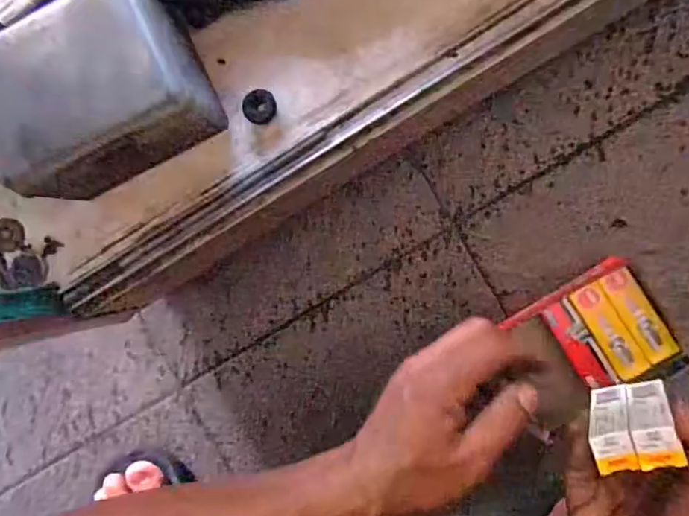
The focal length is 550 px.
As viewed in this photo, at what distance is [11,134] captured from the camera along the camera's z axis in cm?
31.5

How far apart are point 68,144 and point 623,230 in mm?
403

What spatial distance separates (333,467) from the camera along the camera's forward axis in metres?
0.32

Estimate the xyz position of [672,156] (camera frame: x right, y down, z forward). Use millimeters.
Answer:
(268, -83, 429)

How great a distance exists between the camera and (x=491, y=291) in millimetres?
468

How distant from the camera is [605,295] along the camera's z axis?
0.42 metres

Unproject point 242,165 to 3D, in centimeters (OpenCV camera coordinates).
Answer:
(-6.3, -5.8, 35.8)

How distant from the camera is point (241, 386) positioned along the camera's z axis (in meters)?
0.53

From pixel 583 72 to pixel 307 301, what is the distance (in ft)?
1.01

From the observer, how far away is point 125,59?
302 mm

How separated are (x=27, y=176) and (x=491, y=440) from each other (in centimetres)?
29.7

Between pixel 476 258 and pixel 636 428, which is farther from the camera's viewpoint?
pixel 476 258

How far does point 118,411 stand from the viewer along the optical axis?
1.809 ft

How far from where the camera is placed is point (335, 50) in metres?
0.35

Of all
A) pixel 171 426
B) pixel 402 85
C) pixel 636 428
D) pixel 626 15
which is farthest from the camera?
pixel 171 426

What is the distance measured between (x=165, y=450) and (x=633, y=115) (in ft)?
1.70

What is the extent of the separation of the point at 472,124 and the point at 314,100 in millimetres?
169

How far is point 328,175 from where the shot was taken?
492mm

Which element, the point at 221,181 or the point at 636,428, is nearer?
the point at 636,428

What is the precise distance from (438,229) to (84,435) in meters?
0.40

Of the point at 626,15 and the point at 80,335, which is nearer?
the point at 626,15

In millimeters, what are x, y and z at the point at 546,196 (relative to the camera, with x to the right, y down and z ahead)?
(173, -52, 457)

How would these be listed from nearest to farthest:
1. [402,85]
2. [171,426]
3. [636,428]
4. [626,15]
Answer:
[636,428] < [402,85] < [626,15] < [171,426]
